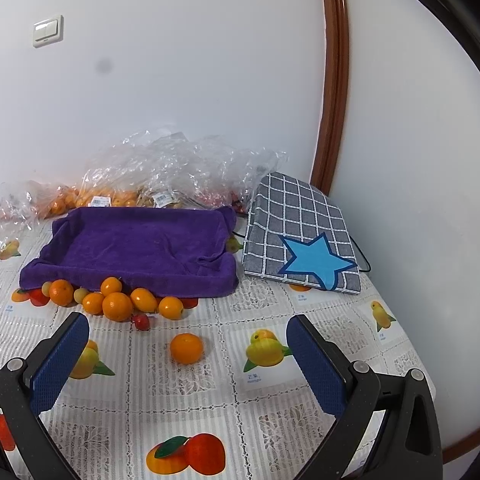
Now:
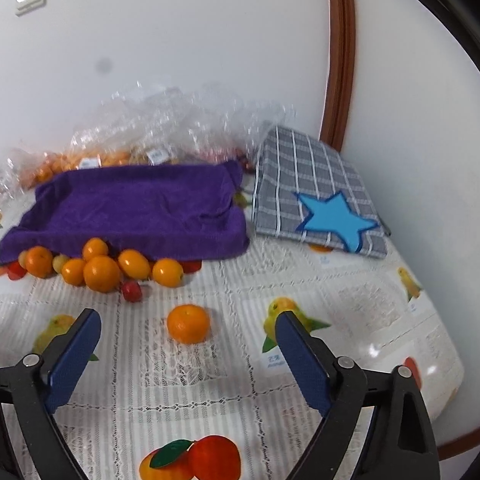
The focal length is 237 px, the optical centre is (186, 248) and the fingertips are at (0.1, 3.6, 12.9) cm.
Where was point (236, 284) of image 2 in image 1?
[226, 318]
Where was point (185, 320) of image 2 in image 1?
[183, 344]
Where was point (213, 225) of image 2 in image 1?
[208, 268]
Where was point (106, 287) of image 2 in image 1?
[121, 318]
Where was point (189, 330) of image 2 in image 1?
[187, 353]
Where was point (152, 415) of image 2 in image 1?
[157, 417]
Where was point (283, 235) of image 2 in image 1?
[268, 277]
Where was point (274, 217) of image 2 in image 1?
[261, 260]
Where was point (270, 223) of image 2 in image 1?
[256, 266]
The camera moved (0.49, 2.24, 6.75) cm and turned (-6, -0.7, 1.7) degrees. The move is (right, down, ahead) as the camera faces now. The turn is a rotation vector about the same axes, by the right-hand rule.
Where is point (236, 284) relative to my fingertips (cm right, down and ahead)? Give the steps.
Match in image 1: (226, 318)
Lens distortion: small
Without the rotation = (226, 318) rotated by (6, 0.7, -1.7) degrees = (230, 291)
Parallax in y = 291 - 284 = 7 px, too small to triangulate
Depth ~ 27.1 cm
Right of the camera ~ 5.9 cm
Down from the camera ~ 4.3 cm
From the fingertips = (right, down, depth) - fingertips = (5.9, 4.3, 27.1) - (0.1, 3.6, 12.9) = (5.8, 0.7, 14.2) cm
Between the fingers? no
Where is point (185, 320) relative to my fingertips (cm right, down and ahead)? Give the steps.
Match in image 1: (183, 344)
Lens distortion: small
Without the rotation = (183, 344) rotated by (6, 0.7, -1.7) degrees = (188, 316)
Parallax in y = 316 - 320 = -4 px, too small to triangulate
Depth ~ 20.8 cm
Right of the camera ~ -0.1 cm
Down from the camera ~ 6.5 cm
From the fingertips = (right, down, depth) - fingertips = (-0.1, 6.5, 20.8) - (0.1, 3.6, 12.9) = (-0.2, 2.9, 7.9) cm
Between the fingers? no
